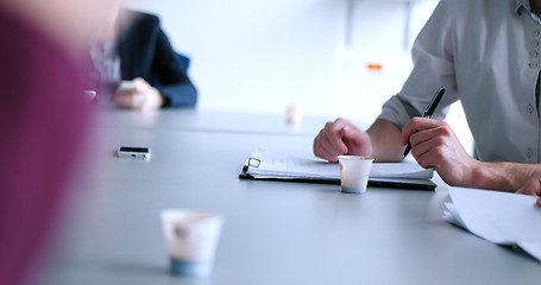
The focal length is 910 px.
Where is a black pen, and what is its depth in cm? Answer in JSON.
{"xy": [428, 113], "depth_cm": 161.8}
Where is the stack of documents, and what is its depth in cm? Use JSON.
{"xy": [332, 171], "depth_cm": 147.8}
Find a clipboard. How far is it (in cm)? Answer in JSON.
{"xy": [329, 177], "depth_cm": 141.8}
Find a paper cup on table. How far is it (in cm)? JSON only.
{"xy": [192, 240], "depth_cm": 90.5}
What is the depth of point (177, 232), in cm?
90.3
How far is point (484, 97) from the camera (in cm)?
179.9
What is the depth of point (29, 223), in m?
0.693
